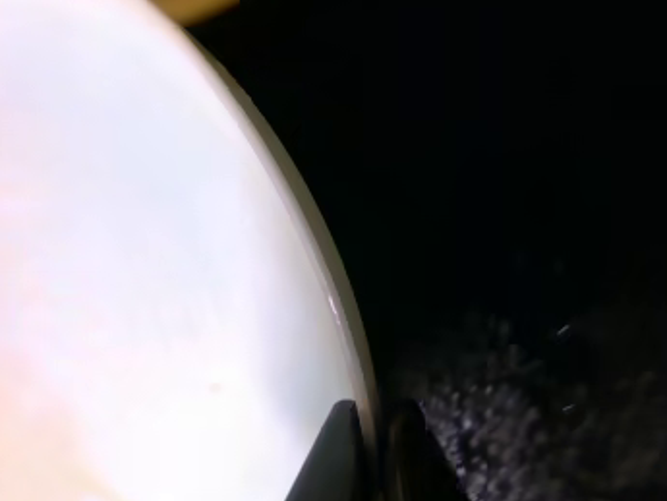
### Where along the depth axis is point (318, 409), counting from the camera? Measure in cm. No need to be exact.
Approximately 10 cm.

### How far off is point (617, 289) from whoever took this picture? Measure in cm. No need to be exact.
About 17 cm.

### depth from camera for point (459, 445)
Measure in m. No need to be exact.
Its depth is about 0.18 m.

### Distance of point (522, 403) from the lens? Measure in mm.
Approximately 174 mm.

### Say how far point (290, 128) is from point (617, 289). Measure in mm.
102 mm

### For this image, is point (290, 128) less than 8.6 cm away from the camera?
no

